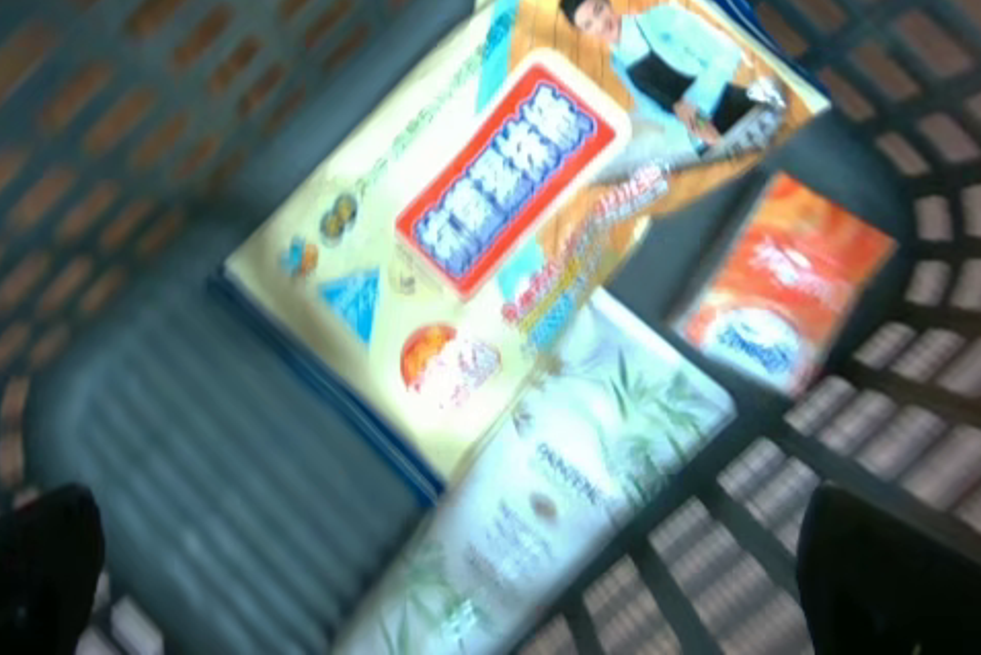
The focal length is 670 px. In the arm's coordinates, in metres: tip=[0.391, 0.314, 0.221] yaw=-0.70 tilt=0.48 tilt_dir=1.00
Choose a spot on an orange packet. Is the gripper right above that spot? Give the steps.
Orange packet: pixel (809, 253)
Where the gripper would land: (465, 378)
Error right in the image ≈ 0.133 m
Error up in the image ≈ 0.052 m
Image right, in the arm's axes = (cos(yaw), sin(yaw)) = (cos(-0.70), sin(-0.70)) = (0.765, -0.644)
Image up, in the arm's axes = (-sin(yaw), cos(yaw)) = (0.644, 0.765)
Move = error right × image right + error up × image up = 0.133 × (0.765, -0.644) + 0.052 × (0.644, 0.765) = (0.135, -0.046) m
Goal = tip + move = (0.391, 0.314) + (0.135, -0.046) = (0.526, 0.268) m
Length of the move = √(0.135² + (-0.046)²) = 0.143 m
Lined up (within 0.02 m)? 0.143 ≥ 0.02, so no
